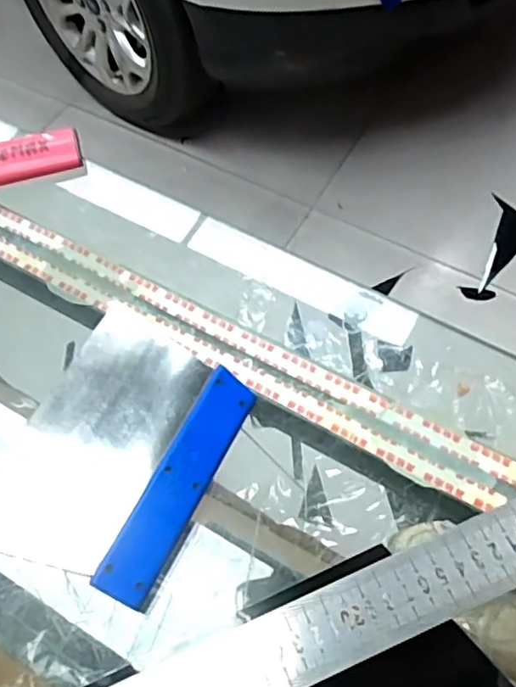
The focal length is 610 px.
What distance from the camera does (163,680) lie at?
0.291 metres

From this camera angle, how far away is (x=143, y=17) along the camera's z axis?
1409 mm

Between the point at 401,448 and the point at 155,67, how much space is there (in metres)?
1.364

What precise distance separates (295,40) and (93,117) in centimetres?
68.6

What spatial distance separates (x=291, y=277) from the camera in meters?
1.460

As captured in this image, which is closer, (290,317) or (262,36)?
(262,36)

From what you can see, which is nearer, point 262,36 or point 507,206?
point 262,36

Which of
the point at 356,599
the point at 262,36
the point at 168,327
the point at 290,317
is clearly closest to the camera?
the point at 356,599

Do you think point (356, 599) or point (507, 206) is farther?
point (507, 206)

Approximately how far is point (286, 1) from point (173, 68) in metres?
0.327

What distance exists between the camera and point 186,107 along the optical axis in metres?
1.553

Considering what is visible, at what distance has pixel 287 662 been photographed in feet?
0.953

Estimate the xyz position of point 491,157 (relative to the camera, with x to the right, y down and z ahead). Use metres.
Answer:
(0.626, -0.496, 1.682)

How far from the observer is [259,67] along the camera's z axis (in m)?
1.350

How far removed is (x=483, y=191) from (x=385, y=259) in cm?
34.7

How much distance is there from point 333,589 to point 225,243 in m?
1.211

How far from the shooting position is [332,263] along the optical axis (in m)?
1.499

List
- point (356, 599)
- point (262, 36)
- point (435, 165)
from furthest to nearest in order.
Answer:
1. point (435, 165)
2. point (262, 36)
3. point (356, 599)

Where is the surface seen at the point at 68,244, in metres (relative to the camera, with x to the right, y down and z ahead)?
(-0.134, -0.069, 0.435)

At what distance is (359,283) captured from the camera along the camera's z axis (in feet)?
4.841

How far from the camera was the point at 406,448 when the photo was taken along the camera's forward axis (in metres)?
0.357

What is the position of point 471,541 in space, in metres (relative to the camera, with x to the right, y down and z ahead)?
(0.110, 0.102, 0.310)

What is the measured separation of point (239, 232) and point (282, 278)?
5.88 inches
